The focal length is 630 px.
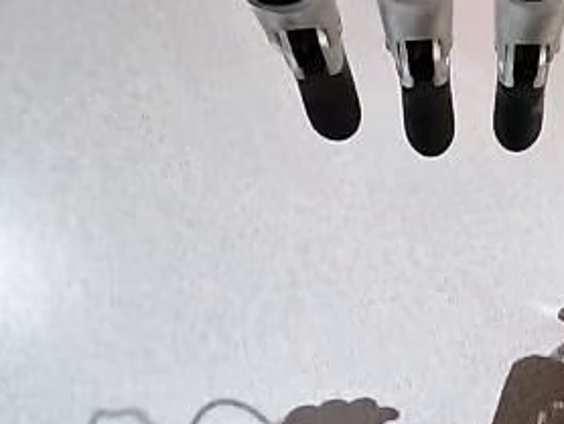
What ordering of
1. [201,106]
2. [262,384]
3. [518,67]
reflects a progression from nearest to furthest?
1. [518,67]
2. [262,384]
3. [201,106]

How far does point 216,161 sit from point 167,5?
18.7cm

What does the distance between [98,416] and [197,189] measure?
21.3cm

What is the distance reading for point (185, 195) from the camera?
24.03 inches

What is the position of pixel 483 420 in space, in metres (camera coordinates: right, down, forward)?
(0.172, 0.181, 0.517)

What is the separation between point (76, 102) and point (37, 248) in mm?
147

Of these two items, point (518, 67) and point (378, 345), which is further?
point (378, 345)

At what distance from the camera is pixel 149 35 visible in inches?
27.55

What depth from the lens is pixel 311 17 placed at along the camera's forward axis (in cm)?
14.3

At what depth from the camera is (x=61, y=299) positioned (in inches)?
21.86

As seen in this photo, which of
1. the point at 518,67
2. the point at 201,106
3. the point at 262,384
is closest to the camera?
the point at 518,67

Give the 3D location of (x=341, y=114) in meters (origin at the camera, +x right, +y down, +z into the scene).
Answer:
(0.016, -0.025, 0.173)

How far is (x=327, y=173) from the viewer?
63.7 centimetres

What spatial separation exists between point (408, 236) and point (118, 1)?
365mm

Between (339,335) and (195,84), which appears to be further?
(195,84)

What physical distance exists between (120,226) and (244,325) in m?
0.13

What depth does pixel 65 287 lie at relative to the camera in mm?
560

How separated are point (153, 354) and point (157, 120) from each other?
0.23 m

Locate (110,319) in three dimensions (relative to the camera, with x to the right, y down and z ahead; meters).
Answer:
(-0.132, 0.088, 0.548)

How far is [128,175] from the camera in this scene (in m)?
0.62

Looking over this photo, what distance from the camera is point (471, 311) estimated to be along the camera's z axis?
22.50 inches

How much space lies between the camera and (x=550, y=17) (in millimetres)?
150

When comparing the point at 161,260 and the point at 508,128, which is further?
the point at 161,260
